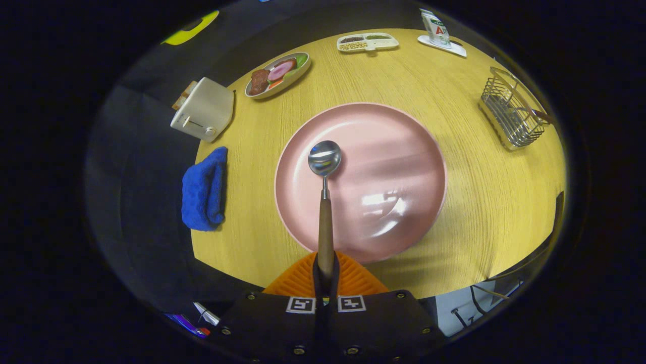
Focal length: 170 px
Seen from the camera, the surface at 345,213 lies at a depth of 19.2 centimetres.
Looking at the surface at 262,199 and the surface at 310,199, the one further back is the surface at 262,199.
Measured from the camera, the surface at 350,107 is 19.0 centimetres away.
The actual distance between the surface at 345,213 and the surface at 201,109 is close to 41.1 centimetres.
